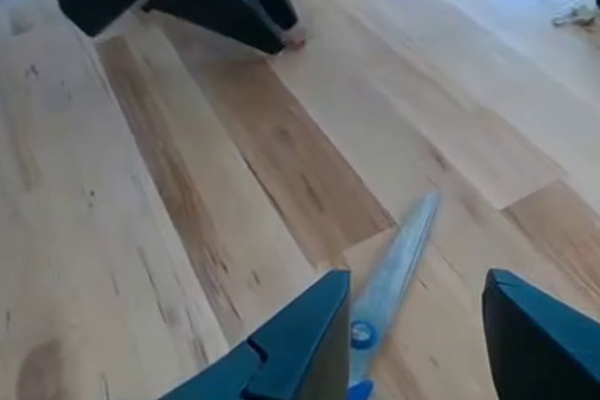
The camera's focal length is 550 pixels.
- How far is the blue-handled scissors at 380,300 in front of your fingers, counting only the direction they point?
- ~4in
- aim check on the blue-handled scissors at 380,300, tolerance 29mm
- no
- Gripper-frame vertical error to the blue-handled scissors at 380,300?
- down 2in
